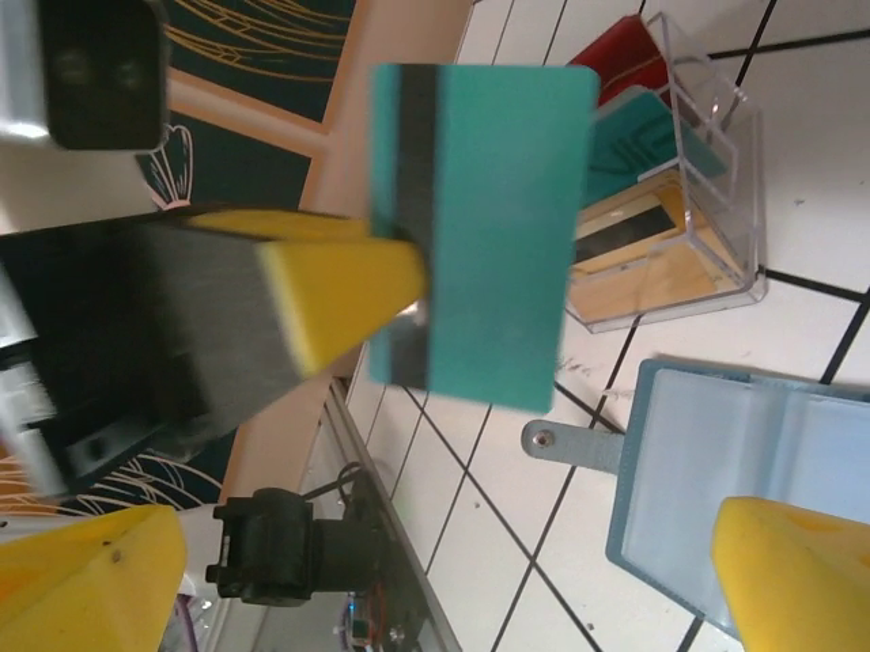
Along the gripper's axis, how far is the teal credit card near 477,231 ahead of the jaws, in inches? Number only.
2.4
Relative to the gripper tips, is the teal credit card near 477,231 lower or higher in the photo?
higher
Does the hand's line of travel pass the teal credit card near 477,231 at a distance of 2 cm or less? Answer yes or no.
no
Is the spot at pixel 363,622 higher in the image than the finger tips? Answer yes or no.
no
